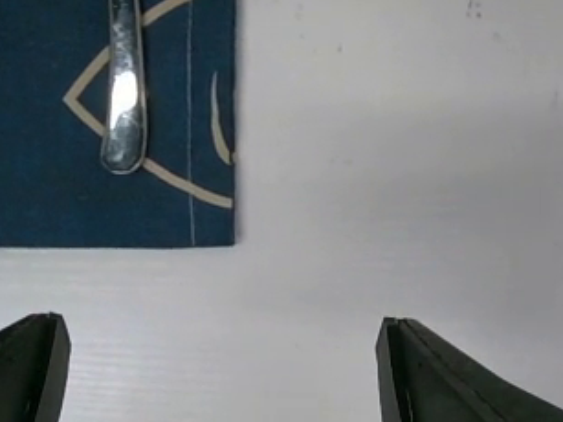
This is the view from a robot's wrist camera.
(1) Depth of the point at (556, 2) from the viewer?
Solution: The depth of the point at (556, 2) is 0.303 m.
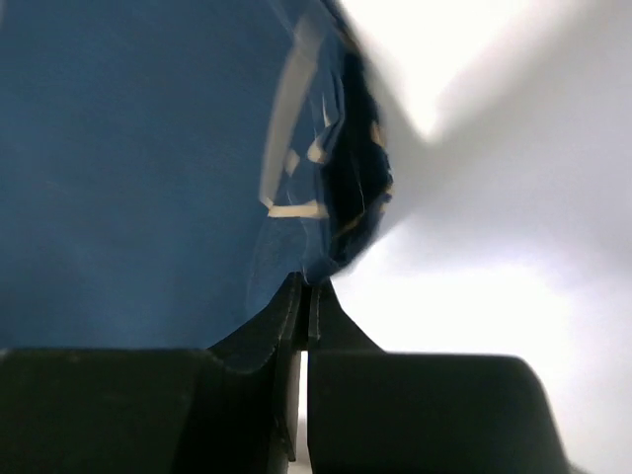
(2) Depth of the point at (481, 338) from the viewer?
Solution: The depth of the point at (481, 338) is 0.195 m.
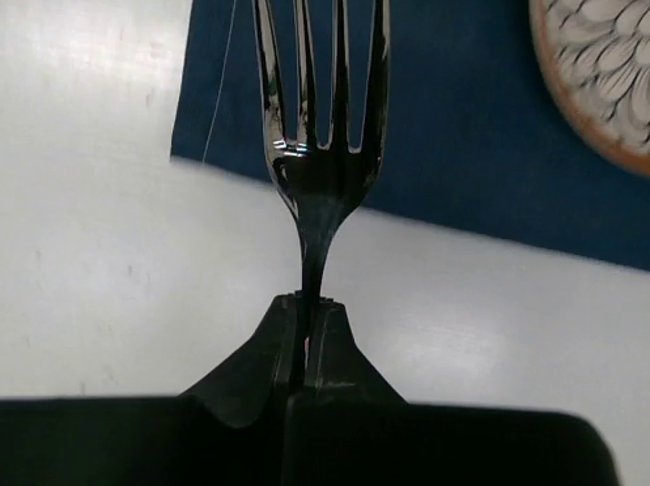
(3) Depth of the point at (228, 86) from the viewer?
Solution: The depth of the point at (228, 86) is 0.273 m.
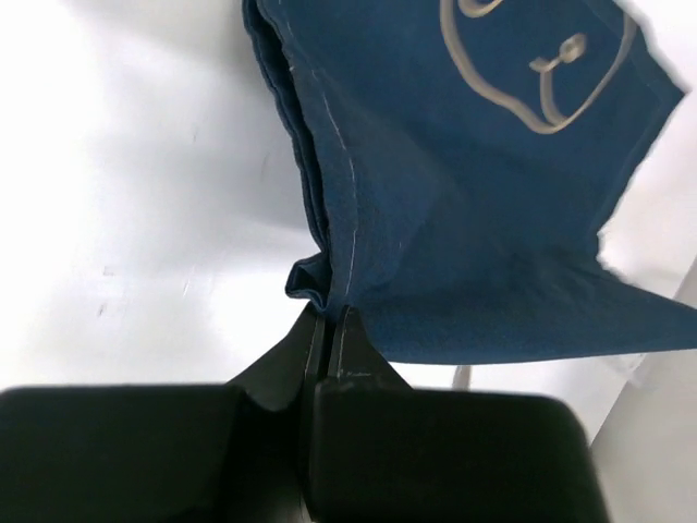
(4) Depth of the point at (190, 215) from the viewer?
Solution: The depth of the point at (190, 215) is 0.263 m.
